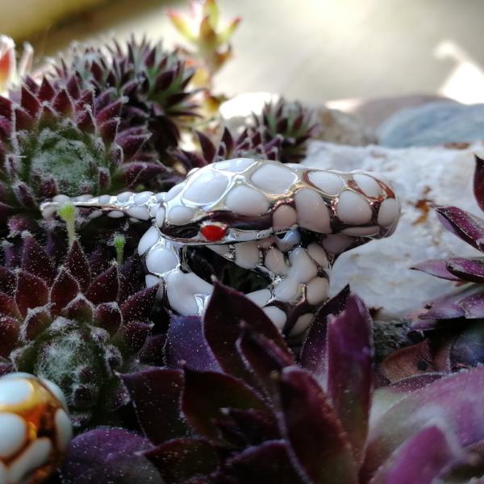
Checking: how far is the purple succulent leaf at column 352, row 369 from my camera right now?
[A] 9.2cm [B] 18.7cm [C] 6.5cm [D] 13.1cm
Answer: [A] 9.2cm
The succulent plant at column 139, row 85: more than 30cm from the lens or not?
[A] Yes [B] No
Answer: [B] No
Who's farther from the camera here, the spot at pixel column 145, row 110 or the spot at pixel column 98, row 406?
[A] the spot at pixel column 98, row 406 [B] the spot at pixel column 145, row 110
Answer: [B] the spot at pixel column 145, row 110
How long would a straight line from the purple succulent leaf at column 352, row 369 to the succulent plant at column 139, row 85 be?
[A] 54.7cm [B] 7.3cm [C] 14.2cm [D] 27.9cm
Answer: [B] 7.3cm
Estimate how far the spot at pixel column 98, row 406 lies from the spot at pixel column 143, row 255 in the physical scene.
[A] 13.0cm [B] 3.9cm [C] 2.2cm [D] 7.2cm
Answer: [C] 2.2cm
